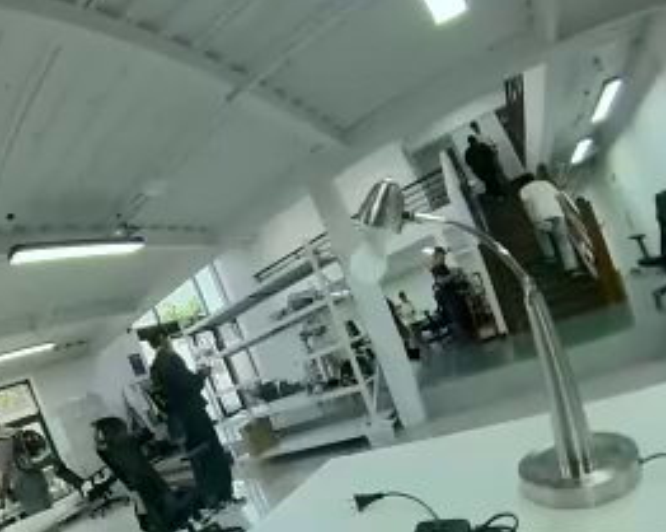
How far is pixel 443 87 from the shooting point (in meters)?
3.545

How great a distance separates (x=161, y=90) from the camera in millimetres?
2382

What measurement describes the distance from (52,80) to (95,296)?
360.4 centimetres

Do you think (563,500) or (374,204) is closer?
(563,500)

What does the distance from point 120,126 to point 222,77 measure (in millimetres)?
751

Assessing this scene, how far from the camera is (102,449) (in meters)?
1.910

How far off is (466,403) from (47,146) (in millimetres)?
3973

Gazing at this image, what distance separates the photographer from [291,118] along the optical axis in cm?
304.0

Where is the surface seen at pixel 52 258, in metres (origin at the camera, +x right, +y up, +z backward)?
(-2.182, 0.204, -2.668)

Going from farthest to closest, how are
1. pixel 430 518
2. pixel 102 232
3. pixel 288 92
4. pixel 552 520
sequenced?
pixel 102 232 > pixel 288 92 > pixel 430 518 > pixel 552 520

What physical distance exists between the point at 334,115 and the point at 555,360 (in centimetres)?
350.2

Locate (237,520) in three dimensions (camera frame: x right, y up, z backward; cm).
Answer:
(-70.8, -191.1, -242.6)

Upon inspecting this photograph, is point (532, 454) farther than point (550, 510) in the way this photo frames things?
Yes

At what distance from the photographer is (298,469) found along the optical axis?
10.724 feet

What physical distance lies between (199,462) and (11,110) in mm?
2417

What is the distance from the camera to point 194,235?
4.427 metres

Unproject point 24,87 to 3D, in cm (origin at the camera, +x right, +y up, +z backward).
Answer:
(-155.6, 109.3, -174.8)

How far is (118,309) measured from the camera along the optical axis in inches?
195.35

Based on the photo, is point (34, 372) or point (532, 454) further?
point (34, 372)

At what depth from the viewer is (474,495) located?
451 mm

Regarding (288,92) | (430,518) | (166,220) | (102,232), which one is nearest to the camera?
(430,518)

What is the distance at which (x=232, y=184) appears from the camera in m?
3.963

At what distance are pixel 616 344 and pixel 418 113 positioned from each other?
264.4 centimetres
